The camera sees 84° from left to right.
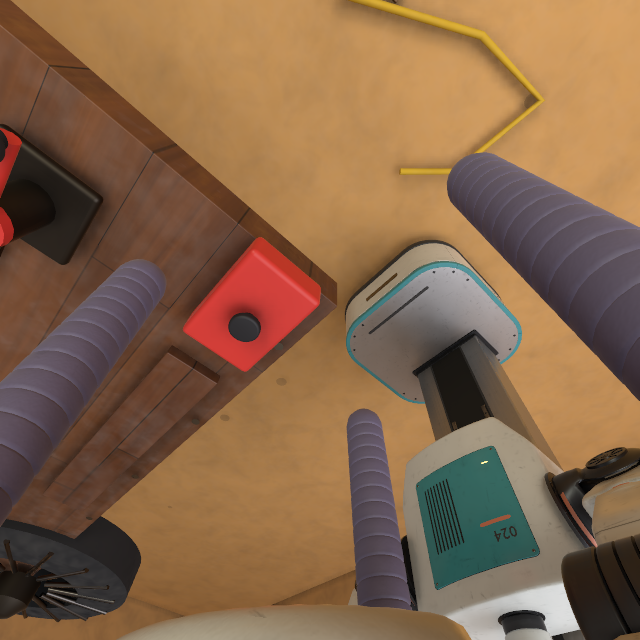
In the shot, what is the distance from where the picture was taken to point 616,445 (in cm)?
183.9

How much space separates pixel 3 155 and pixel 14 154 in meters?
0.035

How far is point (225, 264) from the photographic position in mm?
521

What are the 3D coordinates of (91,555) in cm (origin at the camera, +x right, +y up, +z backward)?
(-65.3, -67.3, -101.6)

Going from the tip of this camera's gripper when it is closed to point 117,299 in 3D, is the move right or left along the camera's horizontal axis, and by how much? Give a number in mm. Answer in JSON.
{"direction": "left", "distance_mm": 61}

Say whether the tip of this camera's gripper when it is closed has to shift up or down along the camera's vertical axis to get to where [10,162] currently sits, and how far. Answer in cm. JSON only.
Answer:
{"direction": "up", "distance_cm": 14.7}

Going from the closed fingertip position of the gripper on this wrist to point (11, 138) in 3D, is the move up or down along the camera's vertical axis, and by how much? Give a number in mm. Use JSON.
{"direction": "up", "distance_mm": 166}

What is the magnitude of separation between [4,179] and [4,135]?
5.2cm

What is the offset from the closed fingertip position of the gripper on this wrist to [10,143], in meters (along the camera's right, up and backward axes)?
(-0.291, 0.159, -0.191)

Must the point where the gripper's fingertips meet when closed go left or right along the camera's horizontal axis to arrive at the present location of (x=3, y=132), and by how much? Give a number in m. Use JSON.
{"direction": "left", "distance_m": 0.299}

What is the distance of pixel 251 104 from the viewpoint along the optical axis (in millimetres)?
1082

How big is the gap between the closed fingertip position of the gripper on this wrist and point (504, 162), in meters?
0.076

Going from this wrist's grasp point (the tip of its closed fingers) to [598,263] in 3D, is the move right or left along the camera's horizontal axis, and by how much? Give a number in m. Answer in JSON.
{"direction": "right", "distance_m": 0.038}

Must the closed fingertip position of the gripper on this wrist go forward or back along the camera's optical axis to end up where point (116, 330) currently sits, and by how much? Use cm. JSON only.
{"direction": "back", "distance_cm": 4.3}

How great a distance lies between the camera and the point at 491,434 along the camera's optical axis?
2.297 feet

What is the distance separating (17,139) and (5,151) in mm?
17

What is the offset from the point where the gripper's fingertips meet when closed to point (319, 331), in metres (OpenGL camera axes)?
(-0.004, -0.055, -1.388)

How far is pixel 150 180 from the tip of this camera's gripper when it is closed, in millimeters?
426

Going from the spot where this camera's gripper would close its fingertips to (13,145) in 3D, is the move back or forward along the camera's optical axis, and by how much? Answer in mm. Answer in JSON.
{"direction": "forward", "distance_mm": 193}

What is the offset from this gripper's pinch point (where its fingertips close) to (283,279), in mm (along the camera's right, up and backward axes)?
(-50, 48, -328)
